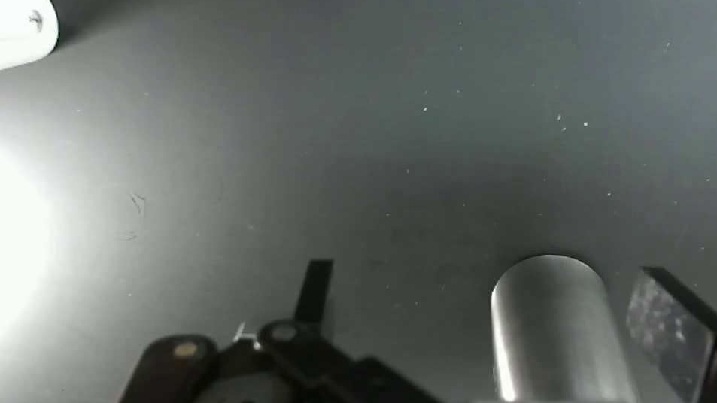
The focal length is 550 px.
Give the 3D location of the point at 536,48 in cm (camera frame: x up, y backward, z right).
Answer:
(11.0, -39.7, 12.9)

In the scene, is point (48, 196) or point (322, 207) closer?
point (322, 207)

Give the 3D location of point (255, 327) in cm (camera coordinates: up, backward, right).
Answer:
(-12.3, -54.0, -10.0)

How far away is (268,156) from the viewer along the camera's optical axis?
1.548 feet

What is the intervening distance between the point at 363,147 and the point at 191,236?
0.617 feet

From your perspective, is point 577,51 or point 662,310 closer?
point 662,310

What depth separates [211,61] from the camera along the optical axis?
0.453m

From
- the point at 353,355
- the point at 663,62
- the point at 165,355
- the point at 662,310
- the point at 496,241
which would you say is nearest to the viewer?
the point at 165,355

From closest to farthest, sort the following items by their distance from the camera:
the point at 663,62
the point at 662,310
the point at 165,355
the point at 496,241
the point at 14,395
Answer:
the point at 165,355, the point at 662,310, the point at 663,62, the point at 496,241, the point at 14,395

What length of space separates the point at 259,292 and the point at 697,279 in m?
0.377

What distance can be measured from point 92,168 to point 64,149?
0.029m

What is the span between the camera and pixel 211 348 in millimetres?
107

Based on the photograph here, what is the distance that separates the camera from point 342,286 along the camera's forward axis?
0.503m

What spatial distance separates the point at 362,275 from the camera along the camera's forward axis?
0.494 m

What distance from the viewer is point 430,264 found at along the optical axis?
476 millimetres

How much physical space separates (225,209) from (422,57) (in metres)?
0.219

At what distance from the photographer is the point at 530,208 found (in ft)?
1.440

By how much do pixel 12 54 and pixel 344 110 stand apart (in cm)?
25.2

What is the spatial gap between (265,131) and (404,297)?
7.45 inches

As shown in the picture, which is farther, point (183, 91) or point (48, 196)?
point (48, 196)

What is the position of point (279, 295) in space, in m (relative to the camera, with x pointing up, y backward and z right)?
(-0.089, -0.521, -0.074)

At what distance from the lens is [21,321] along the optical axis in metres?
0.602

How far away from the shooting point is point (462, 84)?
1.368ft
